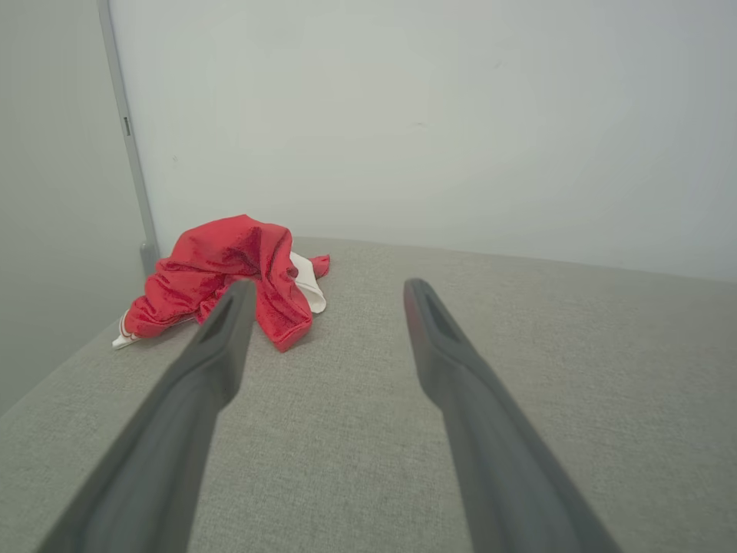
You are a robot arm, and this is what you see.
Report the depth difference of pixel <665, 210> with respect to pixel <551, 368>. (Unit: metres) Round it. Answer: 0.31 m
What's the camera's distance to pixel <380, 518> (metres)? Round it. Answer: 0.22 m
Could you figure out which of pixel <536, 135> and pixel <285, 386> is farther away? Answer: pixel <536, 135>
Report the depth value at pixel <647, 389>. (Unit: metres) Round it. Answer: 0.29 m
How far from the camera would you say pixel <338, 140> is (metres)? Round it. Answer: 0.68 m
